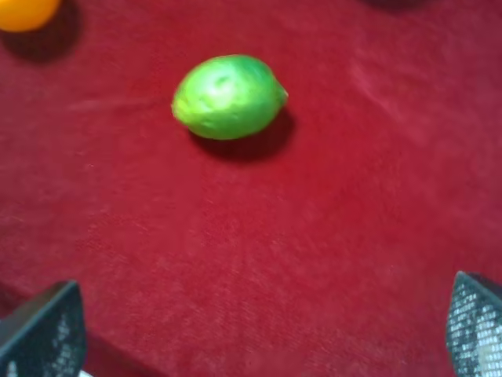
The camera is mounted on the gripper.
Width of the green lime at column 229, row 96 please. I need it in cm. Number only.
7.7
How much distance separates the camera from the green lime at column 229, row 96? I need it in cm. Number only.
35.6
